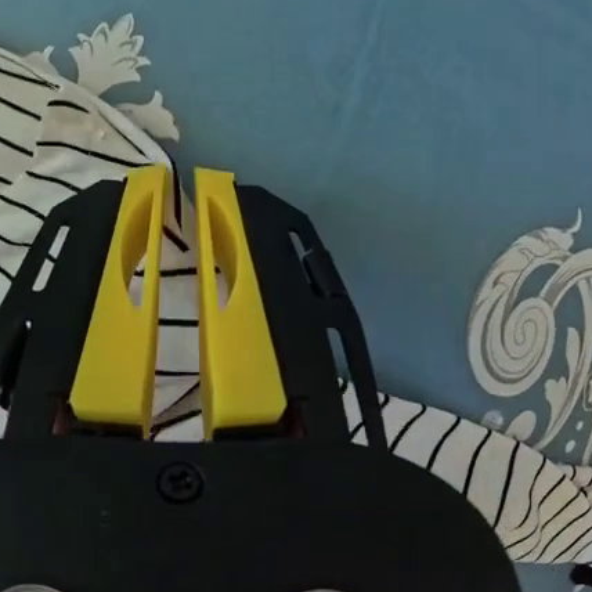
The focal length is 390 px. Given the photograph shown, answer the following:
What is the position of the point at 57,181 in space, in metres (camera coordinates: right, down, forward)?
(-0.145, -0.065, 0.198)

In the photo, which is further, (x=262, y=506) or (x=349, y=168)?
(x=349, y=168)

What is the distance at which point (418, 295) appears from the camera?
0.237 meters

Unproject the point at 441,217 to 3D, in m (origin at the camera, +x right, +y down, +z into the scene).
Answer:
(0.091, -0.043, 0.234)

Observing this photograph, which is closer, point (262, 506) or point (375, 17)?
point (262, 506)

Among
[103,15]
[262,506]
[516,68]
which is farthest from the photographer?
[516,68]

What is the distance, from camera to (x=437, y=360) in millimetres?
242

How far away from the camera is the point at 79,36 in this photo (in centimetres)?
19.7

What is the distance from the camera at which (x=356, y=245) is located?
0.755 ft

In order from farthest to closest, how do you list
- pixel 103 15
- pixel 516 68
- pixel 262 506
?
1. pixel 516 68
2. pixel 103 15
3. pixel 262 506

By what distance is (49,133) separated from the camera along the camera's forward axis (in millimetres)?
193

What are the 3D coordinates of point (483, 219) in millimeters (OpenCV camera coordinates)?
(121, -41, 237)

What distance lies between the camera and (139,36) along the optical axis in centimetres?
20.2

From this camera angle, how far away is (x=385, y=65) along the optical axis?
22.1 cm

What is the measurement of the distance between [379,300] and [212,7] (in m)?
0.219

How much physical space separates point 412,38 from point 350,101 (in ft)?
0.225

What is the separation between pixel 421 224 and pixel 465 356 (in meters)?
0.087

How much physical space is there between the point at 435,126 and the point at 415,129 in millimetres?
14

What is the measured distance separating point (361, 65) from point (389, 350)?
0.176 metres

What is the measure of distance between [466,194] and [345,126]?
0.089 metres

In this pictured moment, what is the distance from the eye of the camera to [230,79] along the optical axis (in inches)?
8.36

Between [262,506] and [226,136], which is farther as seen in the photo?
[226,136]

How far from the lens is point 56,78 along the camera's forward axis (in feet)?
0.642
